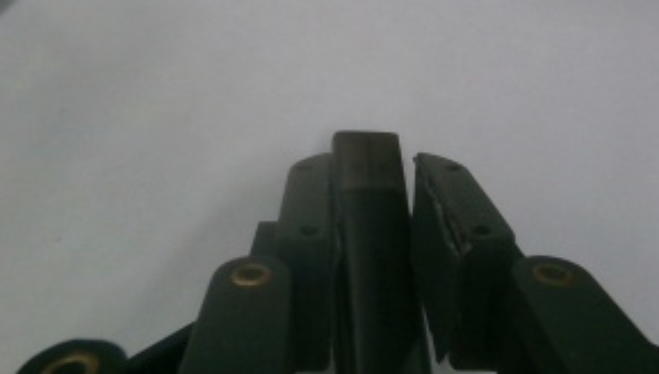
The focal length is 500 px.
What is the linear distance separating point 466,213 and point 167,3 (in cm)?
10.6

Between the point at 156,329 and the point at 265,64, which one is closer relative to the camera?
the point at 156,329

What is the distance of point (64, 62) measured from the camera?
4.93 inches

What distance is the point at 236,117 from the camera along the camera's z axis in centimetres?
12.5

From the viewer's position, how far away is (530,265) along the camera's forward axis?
0.071 meters

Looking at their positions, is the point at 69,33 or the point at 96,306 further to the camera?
the point at 69,33

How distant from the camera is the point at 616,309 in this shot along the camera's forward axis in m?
0.063

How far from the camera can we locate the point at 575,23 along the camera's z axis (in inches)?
6.04

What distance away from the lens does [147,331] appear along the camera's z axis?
102 millimetres

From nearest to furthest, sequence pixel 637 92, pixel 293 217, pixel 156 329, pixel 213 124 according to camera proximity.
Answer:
1. pixel 293 217
2. pixel 156 329
3. pixel 213 124
4. pixel 637 92

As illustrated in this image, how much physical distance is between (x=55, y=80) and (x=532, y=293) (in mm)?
119

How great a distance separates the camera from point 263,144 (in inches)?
4.82

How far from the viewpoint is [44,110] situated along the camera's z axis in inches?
4.68

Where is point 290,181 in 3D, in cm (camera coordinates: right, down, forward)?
(-0.7, -0.1, 9.1)

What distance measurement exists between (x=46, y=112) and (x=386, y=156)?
0.083 metres

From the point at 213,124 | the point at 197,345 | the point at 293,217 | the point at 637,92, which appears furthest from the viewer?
the point at 637,92

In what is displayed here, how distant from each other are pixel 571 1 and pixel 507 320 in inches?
5.04

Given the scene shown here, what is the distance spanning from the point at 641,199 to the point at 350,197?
0.087 metres

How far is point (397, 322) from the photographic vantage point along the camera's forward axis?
0.084 meters

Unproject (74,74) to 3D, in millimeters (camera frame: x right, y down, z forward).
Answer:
(-65, -29, 124)

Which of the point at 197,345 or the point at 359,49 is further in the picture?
the point at 359,49

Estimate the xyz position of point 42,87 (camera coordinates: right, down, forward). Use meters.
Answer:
(-0.072, -0.025, 0.121)

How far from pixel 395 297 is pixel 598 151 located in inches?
3.32
